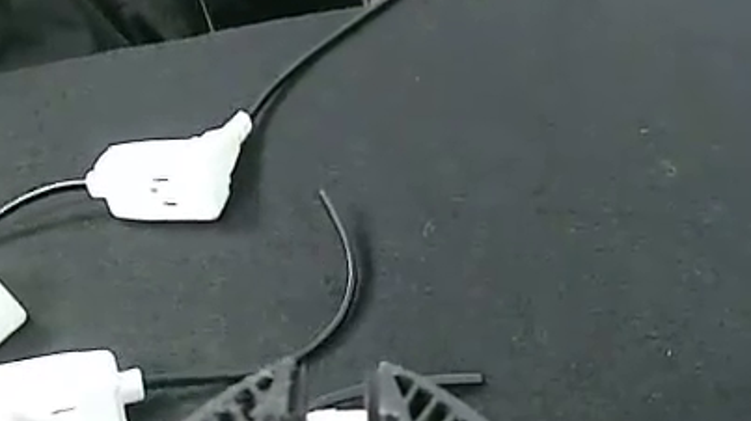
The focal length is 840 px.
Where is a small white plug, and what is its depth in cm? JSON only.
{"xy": [164, 179], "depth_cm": 33.5}
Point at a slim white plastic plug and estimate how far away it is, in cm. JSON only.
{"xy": [43, 407], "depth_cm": 26.3}
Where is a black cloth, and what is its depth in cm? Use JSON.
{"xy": [669, 192], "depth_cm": 30.9}
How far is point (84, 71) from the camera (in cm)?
42.7
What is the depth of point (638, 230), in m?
0.30
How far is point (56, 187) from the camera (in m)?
0.36
